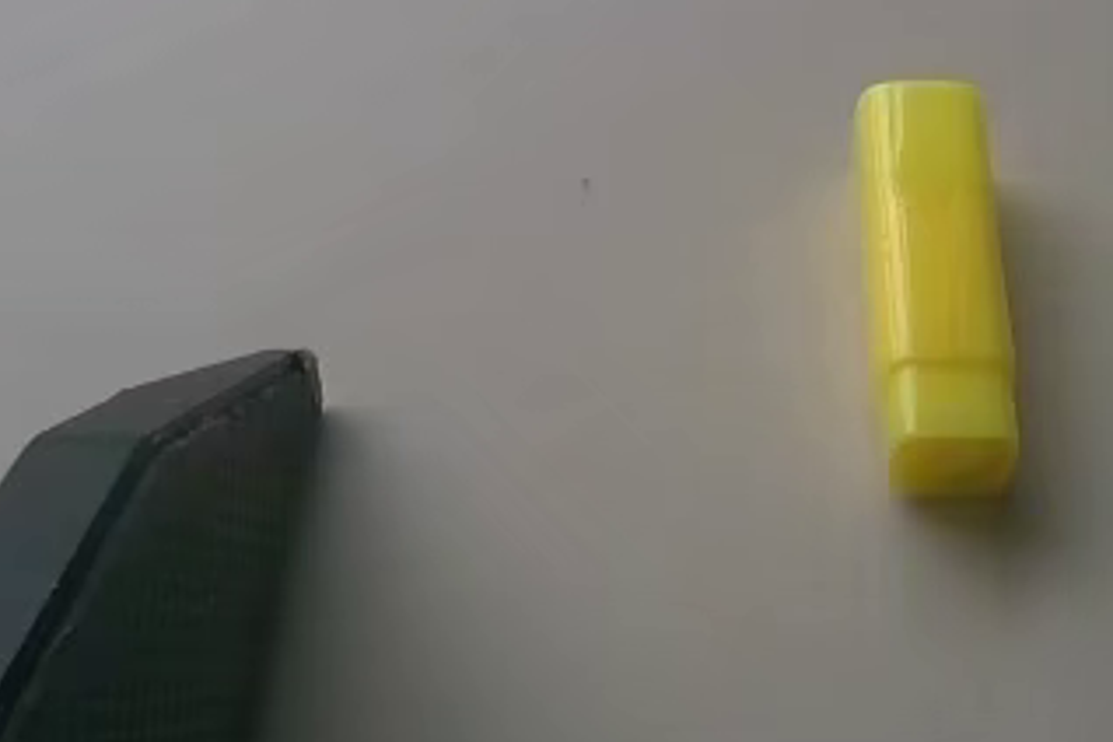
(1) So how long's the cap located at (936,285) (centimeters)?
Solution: 3.1cm.
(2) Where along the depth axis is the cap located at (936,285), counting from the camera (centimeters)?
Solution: 9.5cm.
